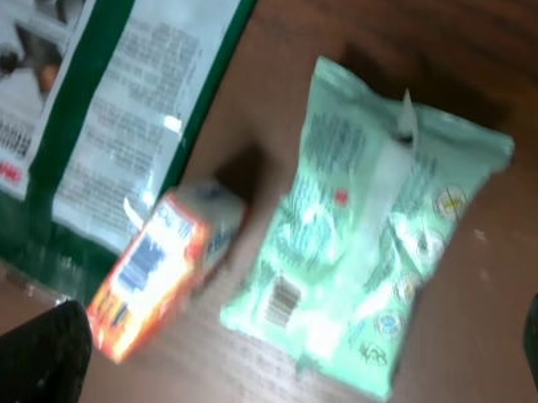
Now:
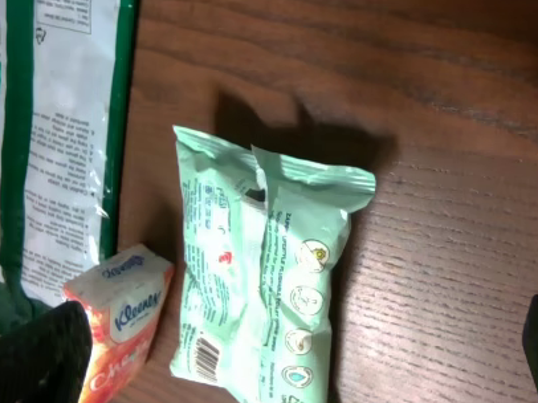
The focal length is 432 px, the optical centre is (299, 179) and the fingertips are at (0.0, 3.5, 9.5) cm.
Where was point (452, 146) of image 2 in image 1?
out of view
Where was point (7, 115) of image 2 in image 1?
[93, 16]
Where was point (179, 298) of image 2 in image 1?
[257, 237]
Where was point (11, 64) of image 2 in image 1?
out of view
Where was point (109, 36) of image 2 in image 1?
out of view
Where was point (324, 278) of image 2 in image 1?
[451, 224]
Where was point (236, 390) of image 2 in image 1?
[307, 336]
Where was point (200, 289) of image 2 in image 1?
[295, 227]
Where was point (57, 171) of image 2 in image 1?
[144, 83]
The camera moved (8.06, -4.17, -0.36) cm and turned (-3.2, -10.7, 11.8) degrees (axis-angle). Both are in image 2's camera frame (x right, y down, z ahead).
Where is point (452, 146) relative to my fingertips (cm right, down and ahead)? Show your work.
Match in image 1: out of view, so can't triangulate
Depth ≈ 16.1 cm
Right of the camera = (x - centre x) × depth / focal length = (452 - 299) × 16.1 / 432 = 5.7 cm
Down from the camera = (y - centre y) × depth / focal length = (146 - 179) × 16.1 / 432 = -1.2 cm
Offset = (right, down, depth) - fingertips = (5.7, -1.2, 16.1) - (0.0, 3.5, 9.5) = (5.7, -4.7, 6.6) cm
Would the fingertips close on that exact spot? no
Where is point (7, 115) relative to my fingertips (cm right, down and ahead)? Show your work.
Match in image 1: (93, 16)
Lens distortion: small
Without the rotation = (93, 16) rotated by (3.2, 10.7, -11.8) degrees = (153, 37)
Parallax in x = 153 - 7 = 146 px
Pixels from centre = 153 - 299 = -146 px
Depth = (focal length × move right - pixels from centre × move ahead) / parallax = (432 × 8.06 - (-146) × (-0.36)) / 146 = (3481.92 - 52.56) / 146 = 3429.36 / 146 = 23.5 cm
Right of the camera ≈ -16.1 cm
Down from the camera ≈ -3.5 cm
Offset = (right, down, depth) - fingertips = (-16.1, -3.5, 23.5) - (0.0, 3.5, 9.5) = (-16.1, -7.0, 14.0) cm
Would the fingertips close on that exact spot? no
